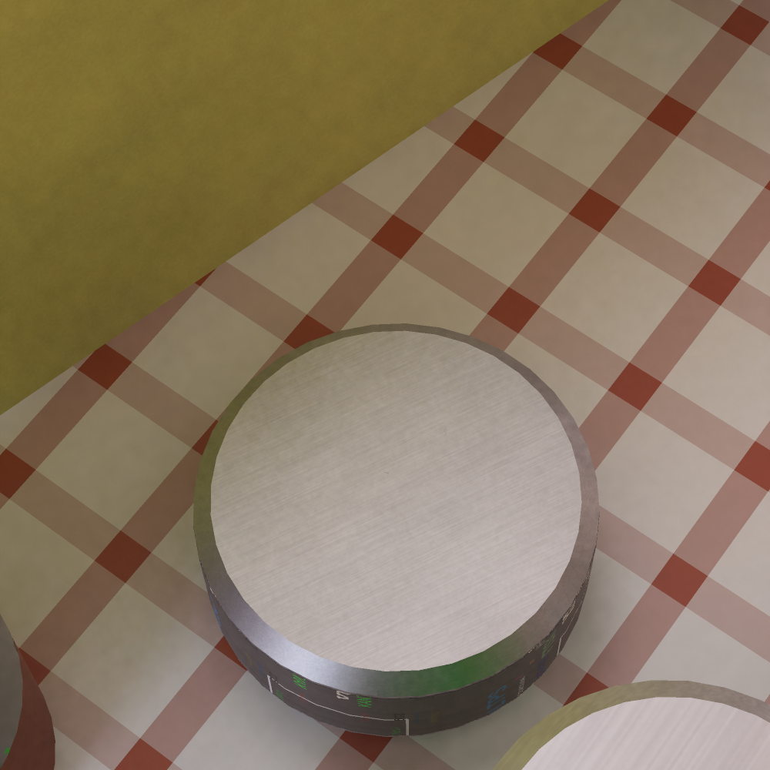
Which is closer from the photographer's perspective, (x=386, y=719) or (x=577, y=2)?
(x=386, y=719)

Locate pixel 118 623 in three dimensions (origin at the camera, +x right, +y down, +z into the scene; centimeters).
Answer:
(-5.9, 5.2, 43.7)

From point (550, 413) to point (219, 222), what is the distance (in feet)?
0.31

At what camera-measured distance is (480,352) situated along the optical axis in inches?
16.81

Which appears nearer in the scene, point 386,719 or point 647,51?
point 386,719

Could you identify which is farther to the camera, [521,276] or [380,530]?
[521,276]

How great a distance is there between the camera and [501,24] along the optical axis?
1.586 feet

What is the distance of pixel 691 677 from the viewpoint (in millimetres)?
430

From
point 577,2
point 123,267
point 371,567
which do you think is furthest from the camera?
point 577,2

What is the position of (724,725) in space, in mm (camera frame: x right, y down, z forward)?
(51, 51, 299)

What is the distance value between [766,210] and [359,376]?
0.12 meters

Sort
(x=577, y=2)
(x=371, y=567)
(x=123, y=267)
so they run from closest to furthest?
1. (x=371, y=567)
2. (x=123, y=267)
3. (x=577, y=2)

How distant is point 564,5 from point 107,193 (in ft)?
0.46

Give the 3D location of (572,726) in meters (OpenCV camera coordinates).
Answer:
(0.028, 0.051, 0.300)

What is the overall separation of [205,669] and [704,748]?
160mm

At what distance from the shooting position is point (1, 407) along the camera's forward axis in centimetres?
45.9

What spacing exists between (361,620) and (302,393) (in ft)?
0.17

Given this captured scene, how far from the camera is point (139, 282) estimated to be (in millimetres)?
459

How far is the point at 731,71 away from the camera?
502 mm

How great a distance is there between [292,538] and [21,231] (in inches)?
3.34

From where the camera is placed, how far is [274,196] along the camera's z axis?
0.47 metres

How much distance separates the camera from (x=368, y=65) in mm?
455

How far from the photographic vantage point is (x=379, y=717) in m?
0.41
